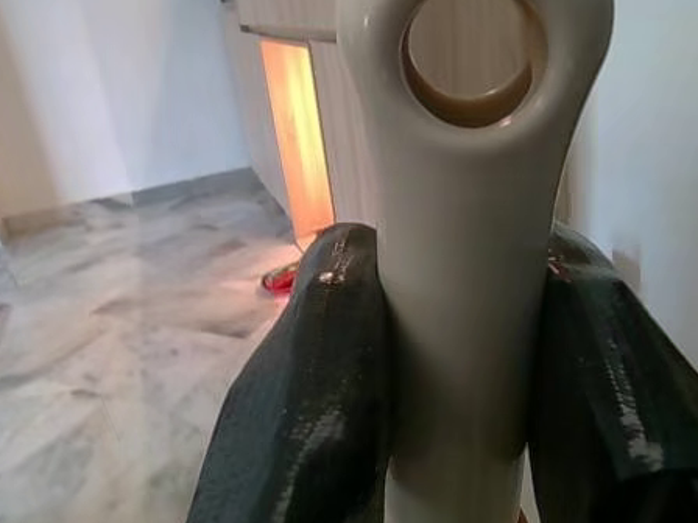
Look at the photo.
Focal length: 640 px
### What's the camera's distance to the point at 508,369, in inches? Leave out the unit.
3.0

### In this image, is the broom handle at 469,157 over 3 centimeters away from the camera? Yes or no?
Yes.

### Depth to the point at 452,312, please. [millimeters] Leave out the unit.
72

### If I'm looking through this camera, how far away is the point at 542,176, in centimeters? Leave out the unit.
6.6

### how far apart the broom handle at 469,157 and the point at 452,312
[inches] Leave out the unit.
0.7

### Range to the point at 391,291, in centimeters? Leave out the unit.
7.5

